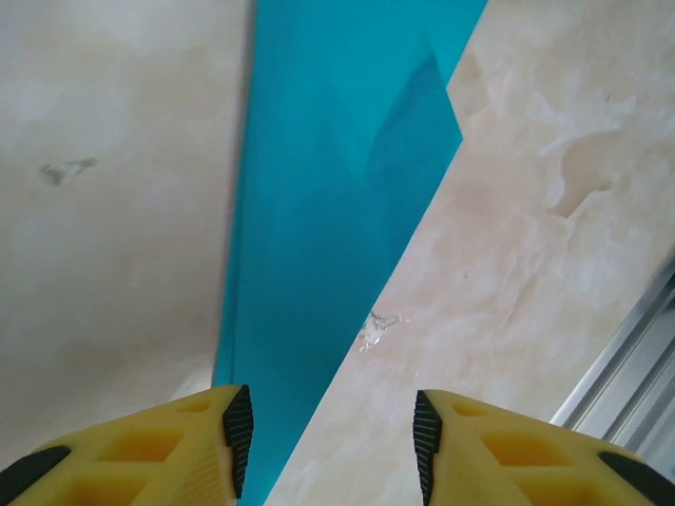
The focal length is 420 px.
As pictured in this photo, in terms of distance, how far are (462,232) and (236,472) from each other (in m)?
0.104

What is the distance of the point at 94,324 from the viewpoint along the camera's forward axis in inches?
4.15

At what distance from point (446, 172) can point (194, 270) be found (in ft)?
0.285

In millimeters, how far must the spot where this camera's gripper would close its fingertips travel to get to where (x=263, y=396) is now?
39

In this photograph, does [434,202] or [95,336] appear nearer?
[95,336]

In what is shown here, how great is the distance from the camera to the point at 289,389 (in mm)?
129

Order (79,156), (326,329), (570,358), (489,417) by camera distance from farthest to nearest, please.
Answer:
1. (570,358)
2. (326,329)
3. (79,156)
4. (489,417)

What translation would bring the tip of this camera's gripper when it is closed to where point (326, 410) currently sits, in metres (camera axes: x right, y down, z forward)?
(-0.002, 0.016, 0.042)

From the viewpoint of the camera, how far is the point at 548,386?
17.8cm

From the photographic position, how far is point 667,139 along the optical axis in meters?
0.182

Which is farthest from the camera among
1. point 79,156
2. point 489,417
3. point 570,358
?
point 570,358

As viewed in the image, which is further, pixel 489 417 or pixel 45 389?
pixel 45 389

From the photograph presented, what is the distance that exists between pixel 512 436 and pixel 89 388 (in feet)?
0.332

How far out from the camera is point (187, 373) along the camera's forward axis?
117 mm

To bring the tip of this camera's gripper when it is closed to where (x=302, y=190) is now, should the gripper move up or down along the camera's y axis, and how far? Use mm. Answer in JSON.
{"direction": "up", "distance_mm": 53}

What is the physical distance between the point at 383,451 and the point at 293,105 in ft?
0.394

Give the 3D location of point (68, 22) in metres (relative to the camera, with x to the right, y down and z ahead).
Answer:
(-0.060, -0.053, 0.094)

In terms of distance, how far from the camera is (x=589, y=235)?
0.172m

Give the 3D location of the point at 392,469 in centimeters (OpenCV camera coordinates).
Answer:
(2.3, 7.8, 15.1)

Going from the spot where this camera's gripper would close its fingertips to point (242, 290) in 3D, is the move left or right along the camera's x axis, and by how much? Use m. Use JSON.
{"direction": "left", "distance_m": 0.026}

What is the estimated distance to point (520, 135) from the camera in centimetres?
15.0

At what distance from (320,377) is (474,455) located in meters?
0.075

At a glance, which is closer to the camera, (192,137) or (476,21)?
(192,137)

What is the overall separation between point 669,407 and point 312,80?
0.245m

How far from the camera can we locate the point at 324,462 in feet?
0.456

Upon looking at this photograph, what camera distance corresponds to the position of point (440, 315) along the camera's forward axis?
14.8 cm

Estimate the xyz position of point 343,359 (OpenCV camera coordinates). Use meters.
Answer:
(0.004, 0.034, 0.136)
